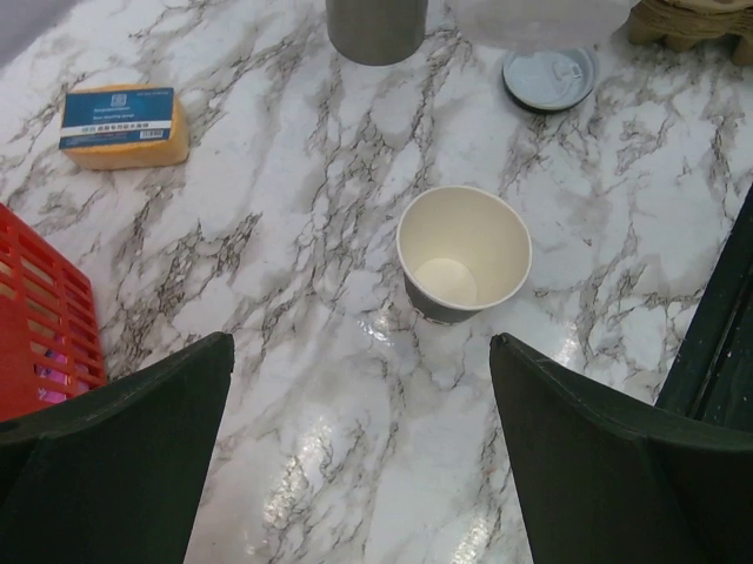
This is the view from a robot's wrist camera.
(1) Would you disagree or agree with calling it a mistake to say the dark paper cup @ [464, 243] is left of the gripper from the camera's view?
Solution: agree
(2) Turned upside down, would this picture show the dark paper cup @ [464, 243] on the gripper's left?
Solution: yes
